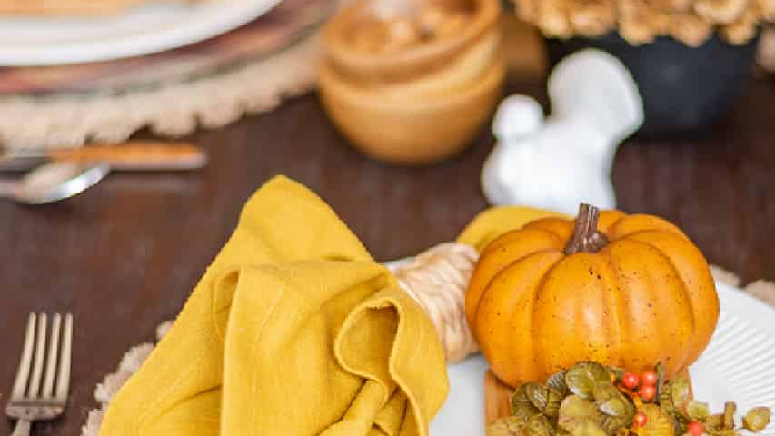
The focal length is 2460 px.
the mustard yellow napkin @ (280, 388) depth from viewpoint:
1.12 m.
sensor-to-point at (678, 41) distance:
1.46 m.
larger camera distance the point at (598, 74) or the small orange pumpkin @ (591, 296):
The point at (598, 74).
